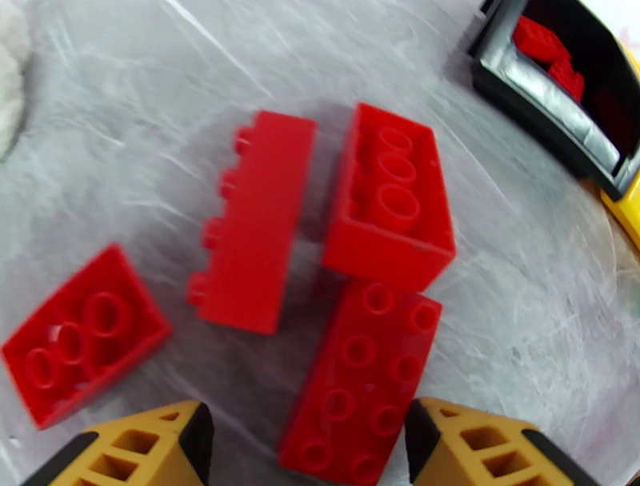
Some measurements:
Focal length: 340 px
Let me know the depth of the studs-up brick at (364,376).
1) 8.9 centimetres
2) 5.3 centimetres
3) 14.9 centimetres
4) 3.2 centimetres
1) 8.9 centimetres
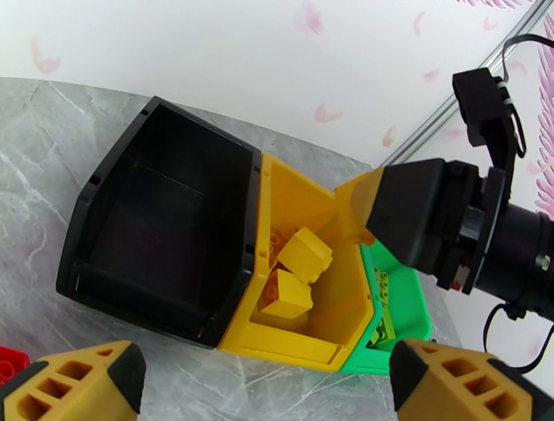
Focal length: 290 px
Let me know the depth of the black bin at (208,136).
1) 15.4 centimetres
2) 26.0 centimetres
2) 26.0 centimetres
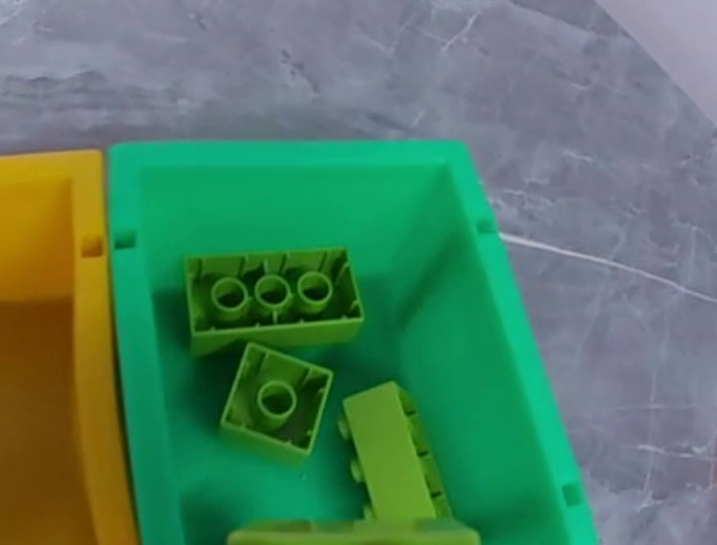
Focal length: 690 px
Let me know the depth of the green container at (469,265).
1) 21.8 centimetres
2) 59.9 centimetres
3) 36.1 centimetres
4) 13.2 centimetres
1) 21.8 centimetres
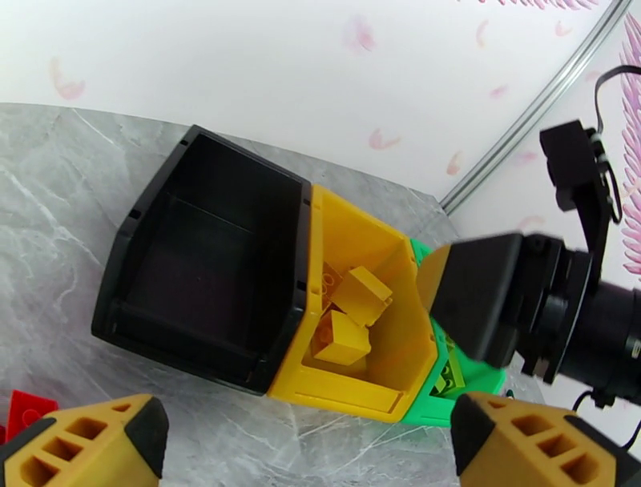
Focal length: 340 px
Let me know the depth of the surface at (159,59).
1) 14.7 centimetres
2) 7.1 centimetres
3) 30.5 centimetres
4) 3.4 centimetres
3) 30.5 centimetres
